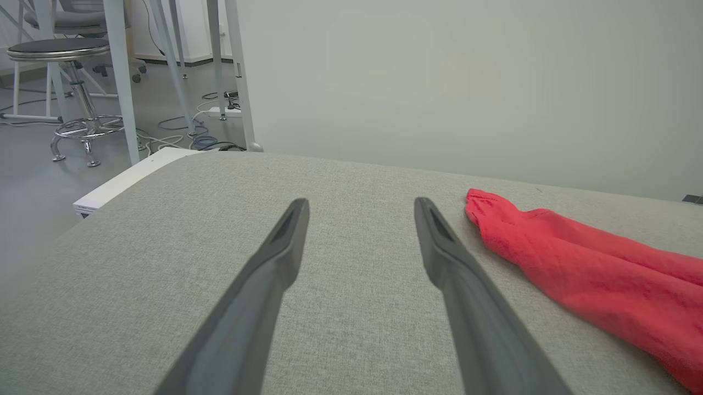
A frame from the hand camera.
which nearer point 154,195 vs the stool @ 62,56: Point 154,195.
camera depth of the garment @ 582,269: 23.8 centimetres.
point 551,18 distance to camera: 47.7 centimetres.
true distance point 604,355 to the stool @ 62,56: 146.4 centimetres.
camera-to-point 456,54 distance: 54.4 centimetres.
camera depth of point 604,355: 20.3 centimetres.
